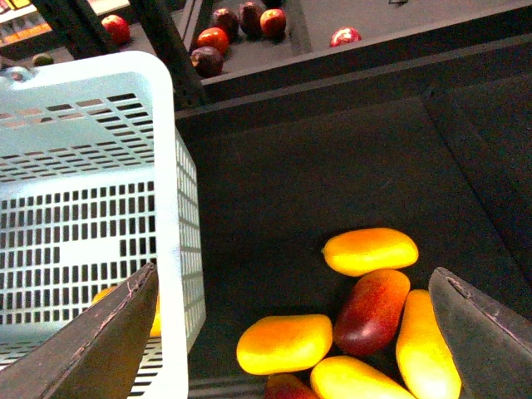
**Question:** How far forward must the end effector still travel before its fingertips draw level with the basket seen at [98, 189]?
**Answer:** 0.335 m.

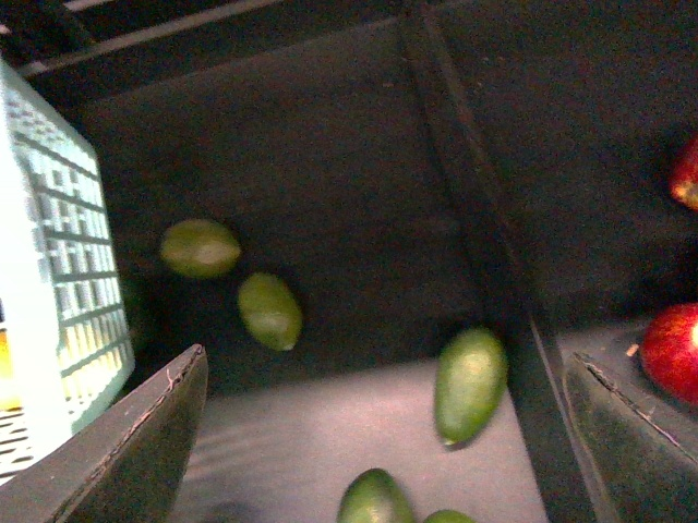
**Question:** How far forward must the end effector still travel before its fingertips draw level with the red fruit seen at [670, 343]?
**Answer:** 0.207 m.

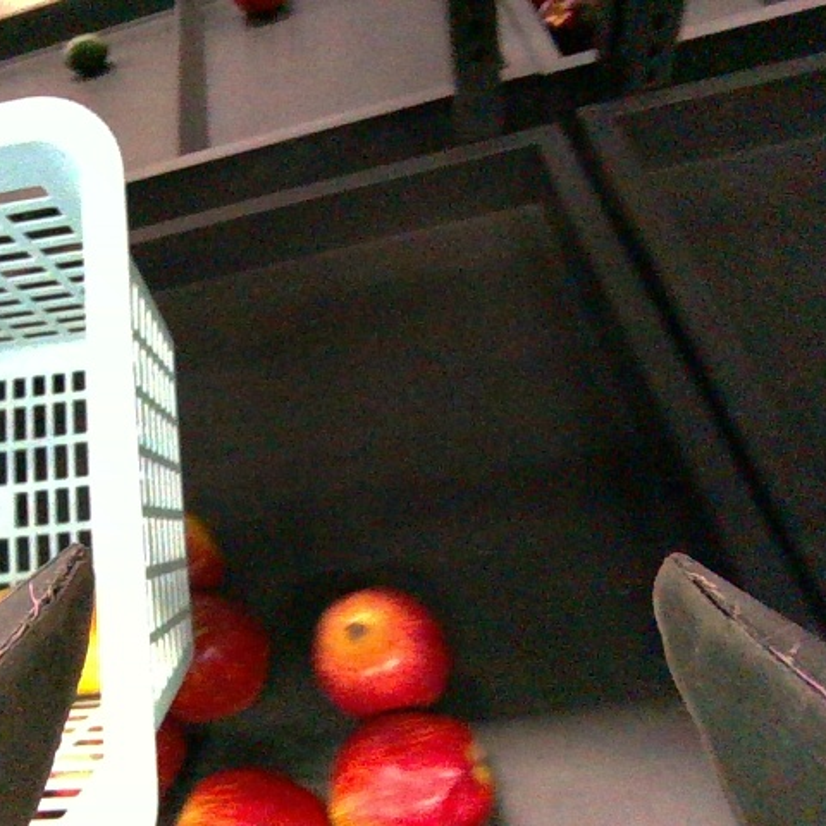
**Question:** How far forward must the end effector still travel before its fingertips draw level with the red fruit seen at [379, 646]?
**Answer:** 0.202 m.

